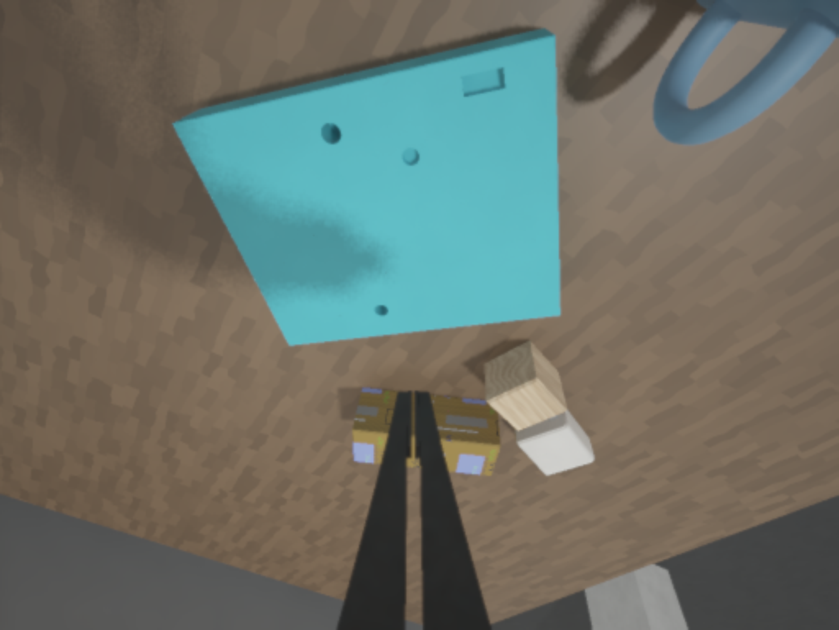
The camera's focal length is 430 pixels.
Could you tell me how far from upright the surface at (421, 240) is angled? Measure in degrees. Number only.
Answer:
90
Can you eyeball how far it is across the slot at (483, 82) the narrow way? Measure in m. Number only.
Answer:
0.007
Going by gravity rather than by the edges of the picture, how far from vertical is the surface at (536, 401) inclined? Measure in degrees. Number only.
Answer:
90
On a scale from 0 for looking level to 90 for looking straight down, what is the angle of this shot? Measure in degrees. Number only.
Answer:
51
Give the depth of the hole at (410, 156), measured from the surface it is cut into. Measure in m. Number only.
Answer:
0.004
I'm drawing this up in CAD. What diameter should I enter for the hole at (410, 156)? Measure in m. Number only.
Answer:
0.007
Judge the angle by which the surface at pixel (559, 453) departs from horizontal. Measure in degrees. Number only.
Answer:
0
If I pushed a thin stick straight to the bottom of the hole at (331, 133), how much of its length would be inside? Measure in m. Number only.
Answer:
0.014
